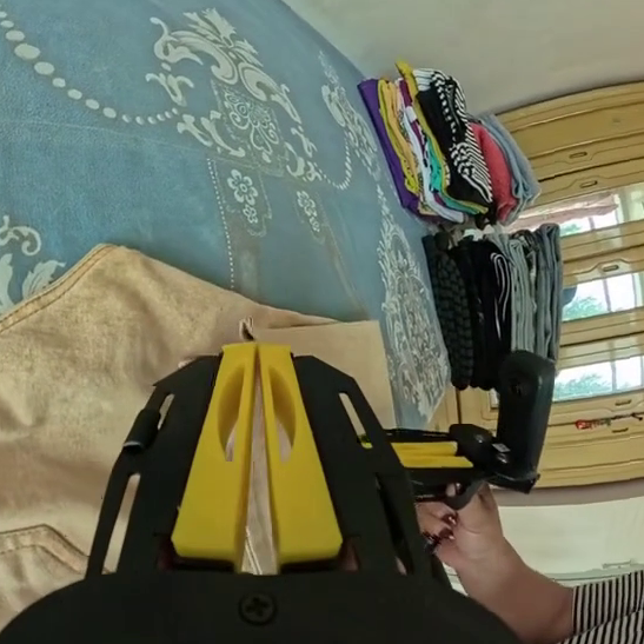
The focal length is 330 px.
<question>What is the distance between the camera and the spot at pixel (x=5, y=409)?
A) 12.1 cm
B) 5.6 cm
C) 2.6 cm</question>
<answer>A</answer>
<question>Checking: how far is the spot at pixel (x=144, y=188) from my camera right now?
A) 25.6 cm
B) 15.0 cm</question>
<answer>A</answer>
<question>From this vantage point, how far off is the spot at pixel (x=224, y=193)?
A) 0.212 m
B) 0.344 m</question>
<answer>B</answer>
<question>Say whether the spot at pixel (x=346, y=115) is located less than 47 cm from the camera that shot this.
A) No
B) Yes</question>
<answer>A</answer>
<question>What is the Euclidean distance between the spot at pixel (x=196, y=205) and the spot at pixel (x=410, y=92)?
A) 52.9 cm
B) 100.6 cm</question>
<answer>B</answer>
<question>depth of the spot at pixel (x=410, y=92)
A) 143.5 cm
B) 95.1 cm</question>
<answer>B</answer>
